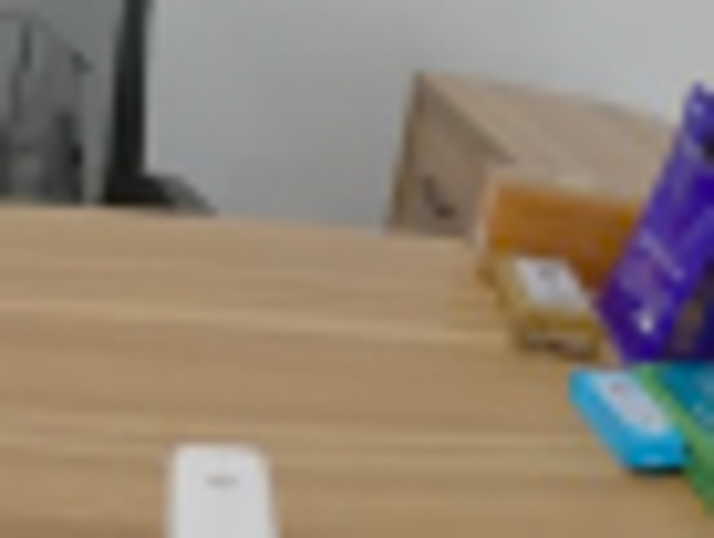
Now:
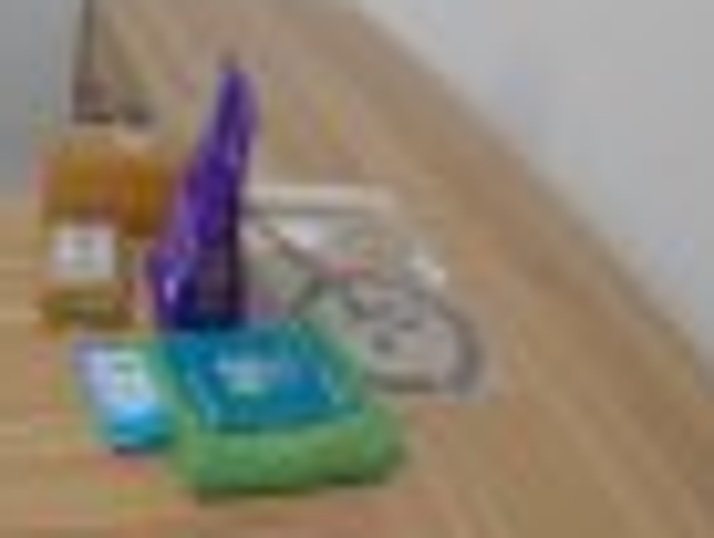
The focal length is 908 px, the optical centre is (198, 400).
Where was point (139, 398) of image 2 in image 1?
[653, 420]
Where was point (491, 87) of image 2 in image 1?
out of view
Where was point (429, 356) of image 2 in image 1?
out of view
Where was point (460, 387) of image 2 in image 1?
out of view
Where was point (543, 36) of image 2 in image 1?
out of view
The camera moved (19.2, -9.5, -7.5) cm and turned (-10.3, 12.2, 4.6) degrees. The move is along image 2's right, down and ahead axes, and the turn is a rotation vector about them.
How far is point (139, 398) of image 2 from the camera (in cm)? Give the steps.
Same point in image 1: (653, 420)
Lens distortion: too large to triangulate
Estimated depth ≈ 59.2 cm
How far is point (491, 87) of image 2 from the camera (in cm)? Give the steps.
Same point in image 1: out of view, so can't triangulate
Estimated depth ≈ 114.4 cm
